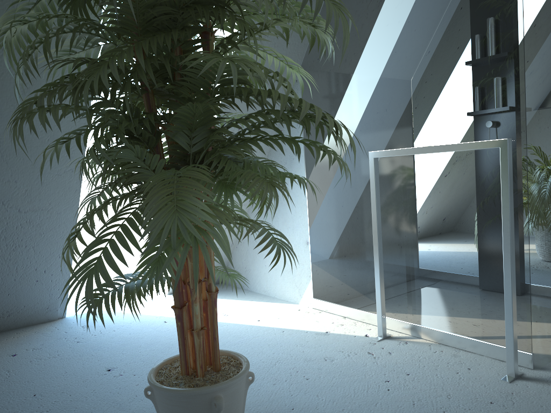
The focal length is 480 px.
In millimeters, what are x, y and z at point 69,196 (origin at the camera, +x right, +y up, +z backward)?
(-1023, 49, -2372)

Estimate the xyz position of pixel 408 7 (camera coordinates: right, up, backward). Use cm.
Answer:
(58, 86, -206)

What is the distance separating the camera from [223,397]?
4.10 ft

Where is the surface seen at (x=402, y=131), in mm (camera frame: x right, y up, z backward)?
(571, 338, -2150)

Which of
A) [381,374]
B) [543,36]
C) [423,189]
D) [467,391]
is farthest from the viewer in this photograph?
[543,36]

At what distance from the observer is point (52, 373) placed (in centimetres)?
204

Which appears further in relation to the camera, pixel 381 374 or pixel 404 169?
pixel 404 169

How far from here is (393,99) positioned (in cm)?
217

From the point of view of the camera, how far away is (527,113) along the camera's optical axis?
8.80 feet

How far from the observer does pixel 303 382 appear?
180 centimetres

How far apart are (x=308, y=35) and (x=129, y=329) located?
1.87m

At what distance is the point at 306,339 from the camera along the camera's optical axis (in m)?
2.25

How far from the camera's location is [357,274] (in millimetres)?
2452

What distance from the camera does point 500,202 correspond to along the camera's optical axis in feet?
5.98

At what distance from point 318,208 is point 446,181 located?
81 centimetres

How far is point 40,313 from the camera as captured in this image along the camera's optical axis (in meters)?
2.75

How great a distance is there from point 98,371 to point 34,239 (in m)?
0.81

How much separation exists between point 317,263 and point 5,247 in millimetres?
1607

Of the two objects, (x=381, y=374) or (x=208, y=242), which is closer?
(x=208, y=242)

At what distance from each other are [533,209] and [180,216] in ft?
8.09

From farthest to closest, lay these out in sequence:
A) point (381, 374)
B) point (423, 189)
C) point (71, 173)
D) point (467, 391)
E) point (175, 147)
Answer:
point (71, 173)
point (423, 189)
point (381, 374)
point (467, 391)
point (175, 147)

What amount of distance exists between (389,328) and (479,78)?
3.97ft

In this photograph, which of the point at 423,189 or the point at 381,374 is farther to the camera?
the point at 423,189
